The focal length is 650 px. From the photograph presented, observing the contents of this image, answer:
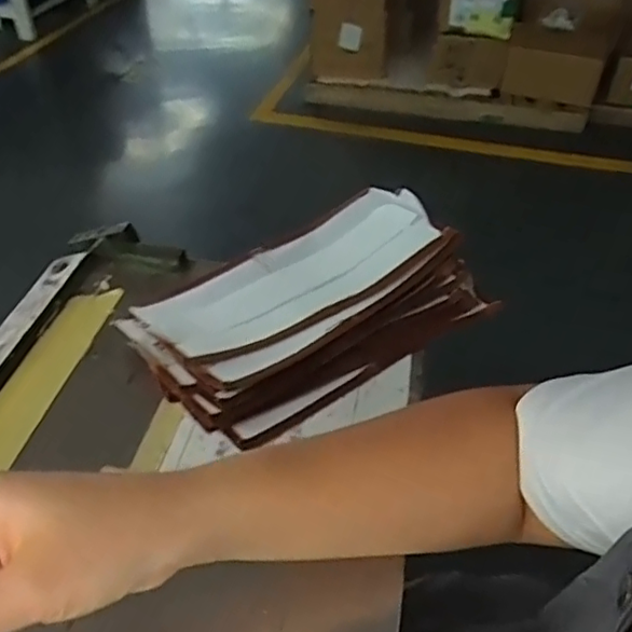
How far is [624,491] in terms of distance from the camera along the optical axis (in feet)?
0.853

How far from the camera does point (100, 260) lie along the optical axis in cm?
54.9

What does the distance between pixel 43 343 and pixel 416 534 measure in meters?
0.304

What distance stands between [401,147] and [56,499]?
9.129ft

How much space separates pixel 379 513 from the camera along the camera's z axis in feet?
1.081

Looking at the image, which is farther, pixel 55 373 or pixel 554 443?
pixel 55 373

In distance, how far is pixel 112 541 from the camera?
241 mm

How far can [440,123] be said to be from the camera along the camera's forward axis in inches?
110.95

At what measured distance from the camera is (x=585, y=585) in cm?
27.5

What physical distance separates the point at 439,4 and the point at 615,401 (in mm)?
2605

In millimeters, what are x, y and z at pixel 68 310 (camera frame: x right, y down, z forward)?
(-189, -5, 494)

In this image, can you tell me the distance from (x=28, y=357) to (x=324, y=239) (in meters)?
0.239

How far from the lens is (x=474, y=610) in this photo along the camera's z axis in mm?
502

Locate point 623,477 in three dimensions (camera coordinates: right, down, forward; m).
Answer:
(0.123, 0.064, 0.259)

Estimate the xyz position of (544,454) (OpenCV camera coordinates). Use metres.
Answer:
(0.108, 0.066, 0.308)

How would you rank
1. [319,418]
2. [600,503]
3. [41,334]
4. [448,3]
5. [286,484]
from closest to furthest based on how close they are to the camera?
1. [600,503]
2. [286,484]
3. [319,418]
4. [41,334]
5. [448,3]

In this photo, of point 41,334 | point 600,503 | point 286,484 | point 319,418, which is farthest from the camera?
point 41,334

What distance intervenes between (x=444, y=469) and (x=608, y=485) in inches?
3.52

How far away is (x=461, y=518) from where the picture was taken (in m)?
0.343

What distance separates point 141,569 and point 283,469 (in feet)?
0.266

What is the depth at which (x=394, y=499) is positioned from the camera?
1.092 ft

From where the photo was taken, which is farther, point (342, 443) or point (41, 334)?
point (41, 334)
